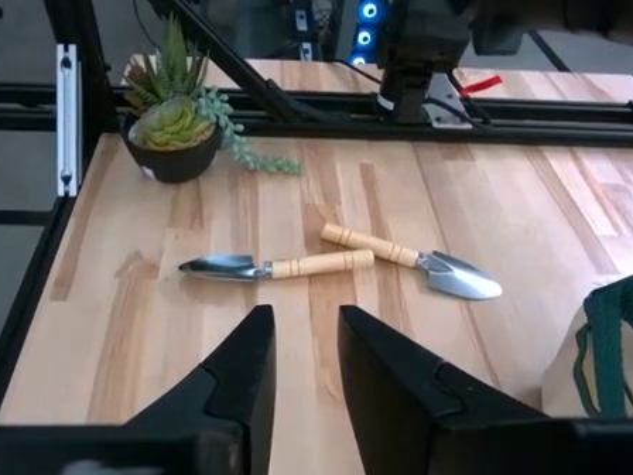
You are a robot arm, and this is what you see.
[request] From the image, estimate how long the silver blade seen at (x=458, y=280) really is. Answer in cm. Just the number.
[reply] 7.9
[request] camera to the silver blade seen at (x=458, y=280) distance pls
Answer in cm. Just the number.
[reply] 41.7
